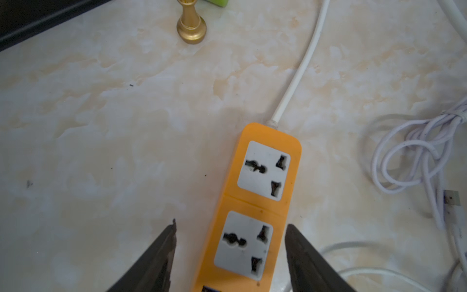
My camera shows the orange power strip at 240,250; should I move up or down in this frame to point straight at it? Down
